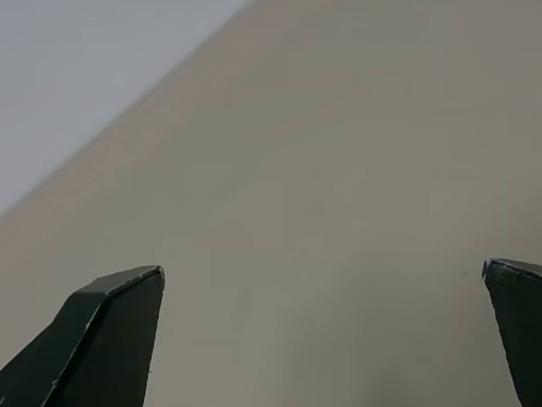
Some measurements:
Prompt: Camera-to-surface at 513,297 range in cm? Roughly is fine. Answer in JSON.
Response: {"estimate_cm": 9}

Prompt: Tell me the distance from the camera to the surface at 529,387. Report lengths in cm. Roughly is fine. Answer in JSON.
Response: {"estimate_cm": 8}

Prompt: How far away does the surface at 202,51 sit from the point where this was shot in cm? Roughly is fine. Answer in JSON.
Response: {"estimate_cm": 60}

Prompt: What is the distance between the camera and the surface at 88,371 in cm? Roughly is fine. Answer in JSON.
Response: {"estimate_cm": 6}

Prompt: which one closer to camera, the surface at 527,268 or the surface at 154,98? Answer in JSON.
Response: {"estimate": "surface at 527,268"}

Prompt: How far back from the lens is the surface at 57,366 in cm? Roughly is fine. Answer in JSON.
Response: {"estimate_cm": 6}

